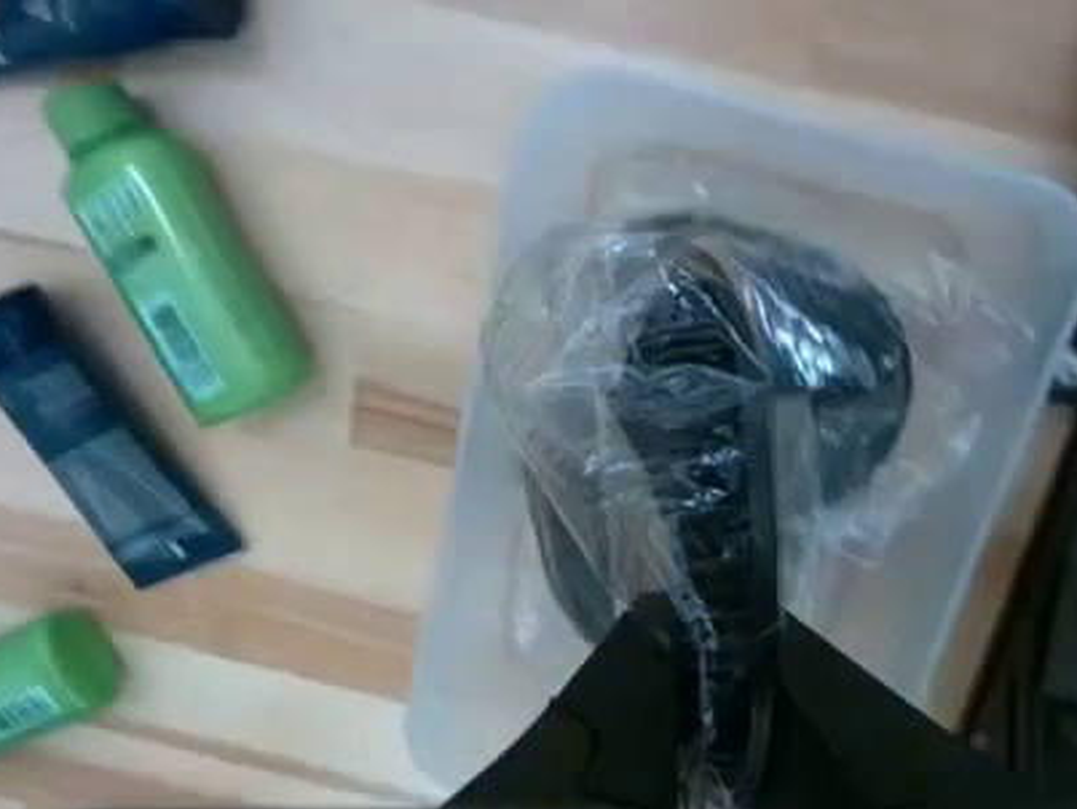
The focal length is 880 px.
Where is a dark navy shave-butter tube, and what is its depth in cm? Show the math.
Pixel: (140, 504)
Endpoints: (49, 467), (128, 408)
Size in pixels = sqrt((128 - 49)**2 + (467 - 408)**2) = 99 px
Actual size ~ 3.1 cm
Distance = focal length * actual size / size in pixels = 880 * 3.1 / 99 = 27.6 cm
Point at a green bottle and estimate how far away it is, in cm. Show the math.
Pixel: (148, 204)
Endpoints: (79, 85), (263, 406)
Size in pixels = sqrt((263 - 79)**2 + (406 - 85)**2) = 370 px
Actual size ~ 9.9 cm
Distance = focal length * actual size / size in pixels = 880 * 9.9 / 370 = 23.5 cm
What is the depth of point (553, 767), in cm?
6.5
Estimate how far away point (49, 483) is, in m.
0.298
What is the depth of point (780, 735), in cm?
8.0
